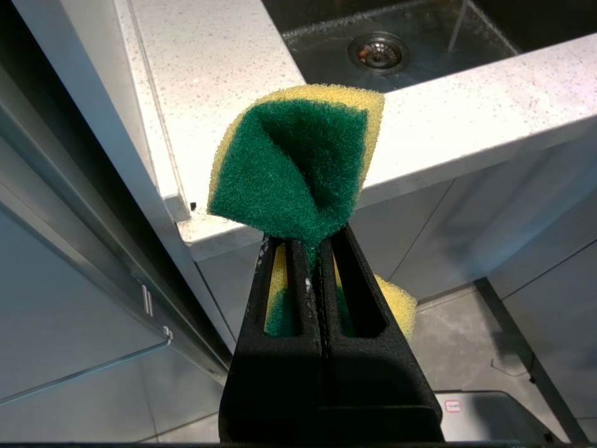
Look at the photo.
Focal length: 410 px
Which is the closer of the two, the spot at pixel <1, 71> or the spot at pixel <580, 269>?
The spot at pixel <1, 71> is closer.

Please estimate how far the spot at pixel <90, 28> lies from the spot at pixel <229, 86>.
211 mm or so.

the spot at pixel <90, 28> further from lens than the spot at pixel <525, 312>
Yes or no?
No

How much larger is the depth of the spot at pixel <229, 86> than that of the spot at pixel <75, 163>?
Something like 176 mm.

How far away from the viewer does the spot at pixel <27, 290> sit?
262 mm, roughly.

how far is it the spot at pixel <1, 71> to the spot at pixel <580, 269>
My estimate is 998 mm.

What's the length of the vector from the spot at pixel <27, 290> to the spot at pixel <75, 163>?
Roughly 97 mm.

